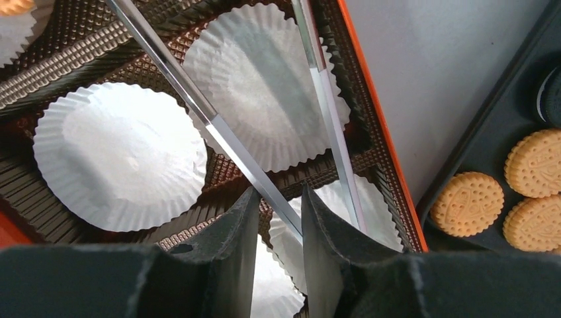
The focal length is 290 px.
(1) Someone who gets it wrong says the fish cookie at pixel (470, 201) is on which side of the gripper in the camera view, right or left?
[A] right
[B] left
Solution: [B]
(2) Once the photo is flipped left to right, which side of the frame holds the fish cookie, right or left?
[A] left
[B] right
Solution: [A]
